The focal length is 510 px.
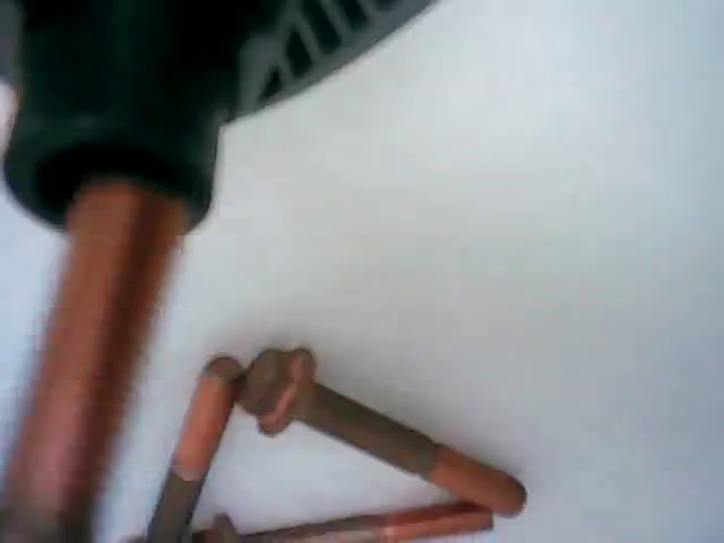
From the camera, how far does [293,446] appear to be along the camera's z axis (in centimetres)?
19.8

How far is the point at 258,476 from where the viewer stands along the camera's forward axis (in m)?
0.195

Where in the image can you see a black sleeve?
(108, 123)

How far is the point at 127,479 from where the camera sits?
0.196 meters

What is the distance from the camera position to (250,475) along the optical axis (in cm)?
19.5
